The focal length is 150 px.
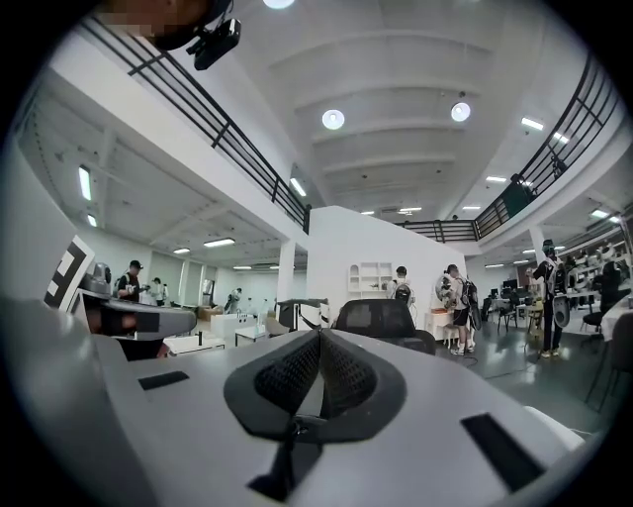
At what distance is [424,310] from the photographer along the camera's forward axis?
2.82m

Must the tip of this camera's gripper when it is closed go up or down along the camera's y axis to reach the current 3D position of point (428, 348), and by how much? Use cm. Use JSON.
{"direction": "down", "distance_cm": 33.0}

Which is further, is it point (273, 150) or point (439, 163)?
point (439, 163)

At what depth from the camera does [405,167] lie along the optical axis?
16.180ft

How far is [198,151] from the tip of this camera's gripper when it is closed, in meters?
2.26

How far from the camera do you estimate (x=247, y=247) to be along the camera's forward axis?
14.739 feet

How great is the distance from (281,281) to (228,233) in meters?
2.04

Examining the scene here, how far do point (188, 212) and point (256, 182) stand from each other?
5.176 ft

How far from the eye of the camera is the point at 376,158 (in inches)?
192.11

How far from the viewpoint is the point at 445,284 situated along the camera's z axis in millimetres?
2706

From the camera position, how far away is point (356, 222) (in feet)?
12.75

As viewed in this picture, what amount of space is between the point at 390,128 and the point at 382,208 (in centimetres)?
406.0

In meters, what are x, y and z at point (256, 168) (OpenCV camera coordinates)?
(-1.298, -1.747, 2.634)

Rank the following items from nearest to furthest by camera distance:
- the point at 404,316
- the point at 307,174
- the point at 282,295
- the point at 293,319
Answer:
the point at 404,316
the point at 293,319
the point at 282,295
the point at 307,174

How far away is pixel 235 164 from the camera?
2.12m

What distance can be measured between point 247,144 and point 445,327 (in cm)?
526.0

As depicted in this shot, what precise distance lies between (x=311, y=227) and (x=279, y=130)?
282.0cm

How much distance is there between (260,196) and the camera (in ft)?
7.86

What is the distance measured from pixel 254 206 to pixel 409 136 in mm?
5364

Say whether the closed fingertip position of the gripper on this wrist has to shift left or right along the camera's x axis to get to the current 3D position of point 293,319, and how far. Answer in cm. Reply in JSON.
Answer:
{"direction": "left", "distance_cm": 45.4}

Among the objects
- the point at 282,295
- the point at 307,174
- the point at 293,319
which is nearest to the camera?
the point at 293,319

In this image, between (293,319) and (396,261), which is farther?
(396,261)

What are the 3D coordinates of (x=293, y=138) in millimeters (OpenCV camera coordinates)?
(-803, -3377, 3626)

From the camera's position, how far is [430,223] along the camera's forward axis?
4702mm

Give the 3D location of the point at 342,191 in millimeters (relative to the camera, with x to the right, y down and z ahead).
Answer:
(1013, -3018, 6708)

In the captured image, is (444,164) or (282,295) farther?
(444,164)

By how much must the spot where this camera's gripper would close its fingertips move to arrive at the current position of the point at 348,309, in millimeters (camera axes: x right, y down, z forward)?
(139, 207, 588)
